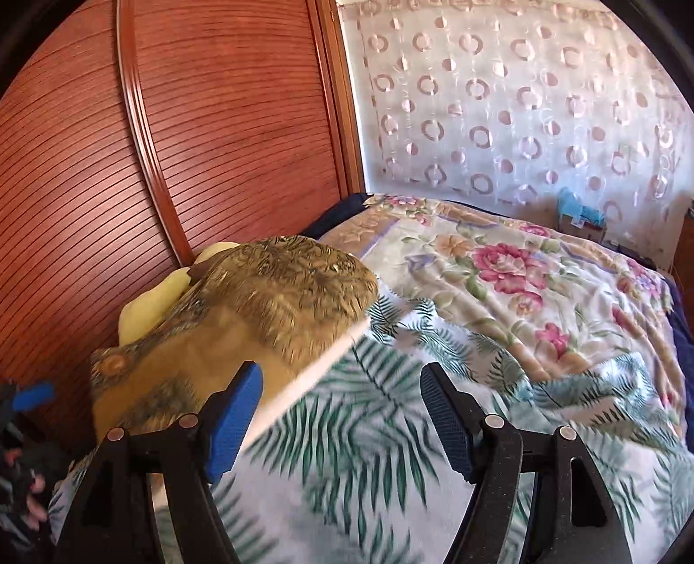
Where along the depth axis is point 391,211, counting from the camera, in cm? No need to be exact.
~103 cm
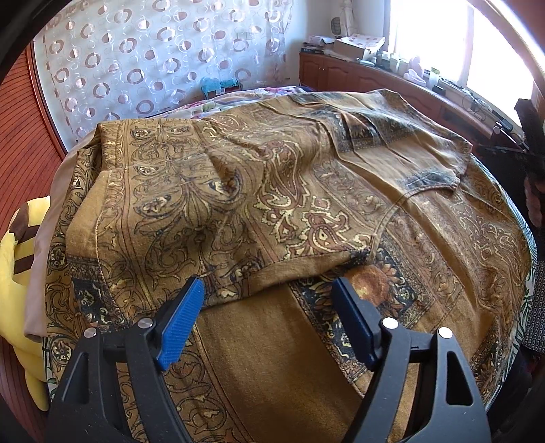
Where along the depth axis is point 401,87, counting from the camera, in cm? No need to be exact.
~99 cm
